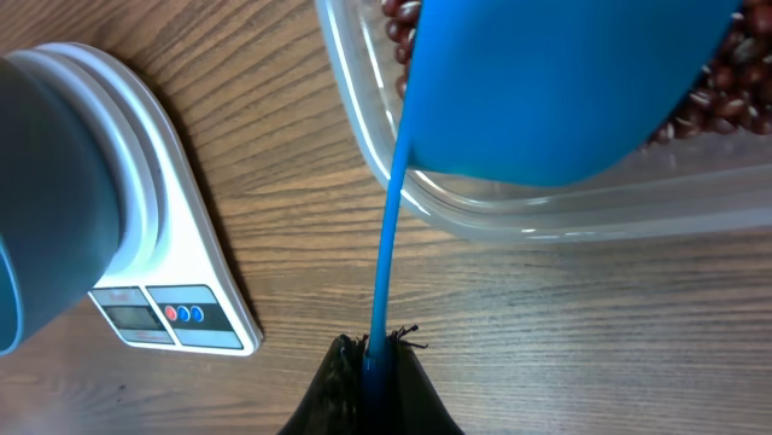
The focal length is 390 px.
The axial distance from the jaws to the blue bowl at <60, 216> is 0.091 metres.
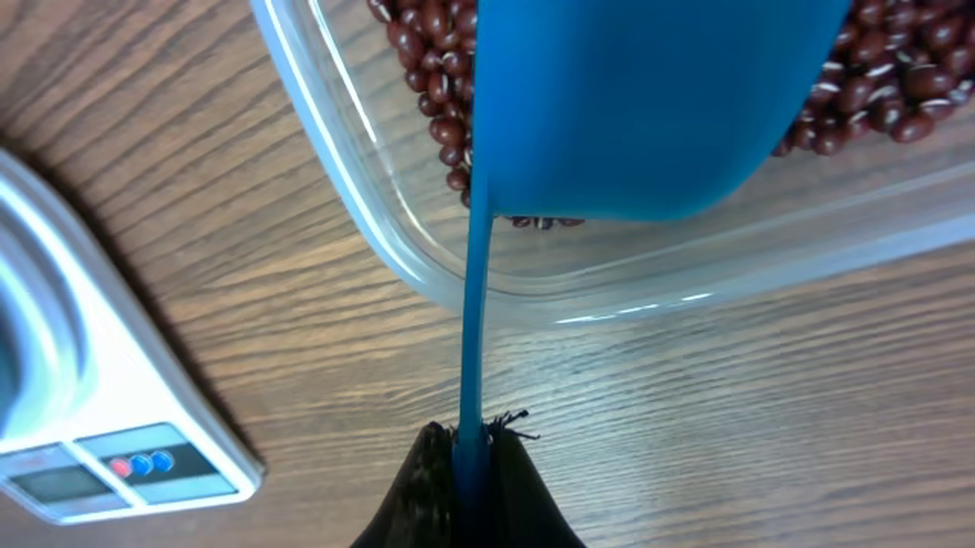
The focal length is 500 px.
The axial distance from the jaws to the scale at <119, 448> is 0.108 metres.
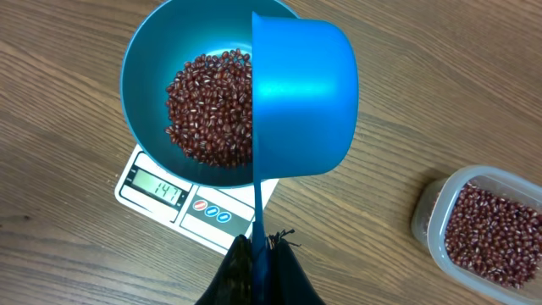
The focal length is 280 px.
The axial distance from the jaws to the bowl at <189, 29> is 0.208 metres.
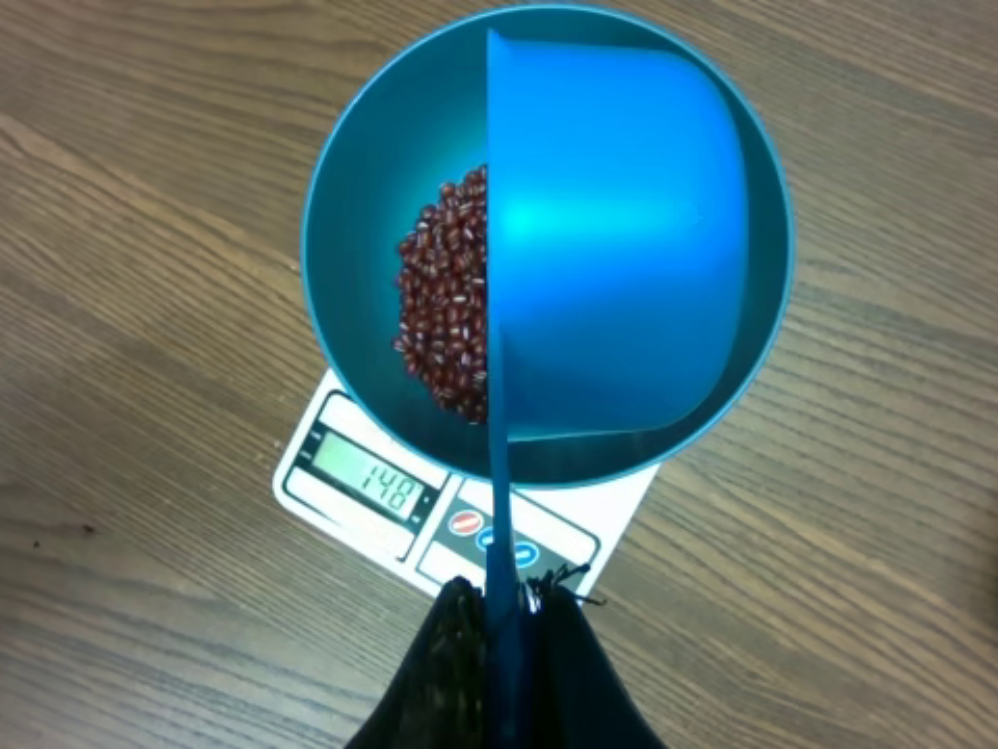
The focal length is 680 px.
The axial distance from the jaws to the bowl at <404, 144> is 0.208 metres.
